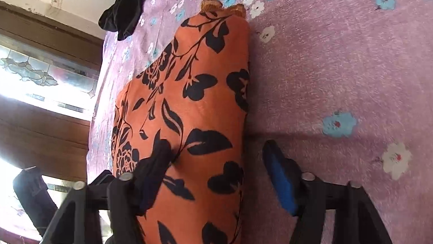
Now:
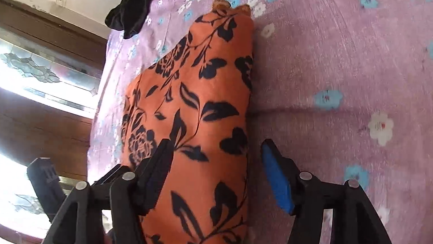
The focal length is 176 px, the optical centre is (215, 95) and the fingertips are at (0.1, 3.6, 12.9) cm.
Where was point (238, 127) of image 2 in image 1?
[231, 161]
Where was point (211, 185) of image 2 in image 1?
[198, 225]
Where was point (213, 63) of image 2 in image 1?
[200, 81]
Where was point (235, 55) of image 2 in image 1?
[227, 70]
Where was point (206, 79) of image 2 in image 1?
[192, 100]
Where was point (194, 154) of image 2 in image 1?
[178, 189]
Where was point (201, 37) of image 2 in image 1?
[187, 45]
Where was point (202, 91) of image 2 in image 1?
[187, 114]
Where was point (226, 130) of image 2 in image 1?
[216, 166]
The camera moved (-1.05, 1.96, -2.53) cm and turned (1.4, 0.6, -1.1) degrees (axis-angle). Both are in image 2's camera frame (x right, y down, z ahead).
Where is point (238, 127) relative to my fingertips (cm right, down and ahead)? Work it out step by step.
Same point in image 1: (231, 161)
Lens distortion: small
With the camera's turn undone = (231, 161) rotated by (-1.4, -0.6, 1.1) degrees = (228, 166)
Shift in y = 166 - 127 = 39 px
Pixels from centre = 166 - 95 = 71 px
Depth = (focal length * move down - pixels from centre * move ahead) / shift = (176 * 1.96 - 71 * (-2.53)) / 39 = (344.96 - (-179.63)) / 39 = 524.59 / 39 = 13.5 cm
Right of the camera = (x - centre x) * depth / focal length = (238 - 215) * 13.5 / 176 = 1.8 cm
Down from the camera = (y - centre y) * depth / focal length = (127 - 95) * 13.5 / 176 = 2.5 cm
From the fingertips = (right, down, depth) - fingertips = (1.8, 2.5, 13.5) - (0.1, 3.6, 12.9) = (1.7, -1.1, 0.6) cm
Would closing now pinch that exact spot? maybe
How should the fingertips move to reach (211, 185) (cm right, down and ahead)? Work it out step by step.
Same point in image 1: (198, 225)
Lens distortion: too large to triangulate
Depth by eye ~ 11.1 cm
Right of the camera ~ -0.3 cm
Down from the camera ~ 6.3 cm
From the fingertips = (right, down, depth) - fingertips = (-0.3, 6.3, 11.1) - (0.1, 3.6, 12.9) = (-0.4, 2.7, -1.8) cm
Would closing now pinch that exact spot? no
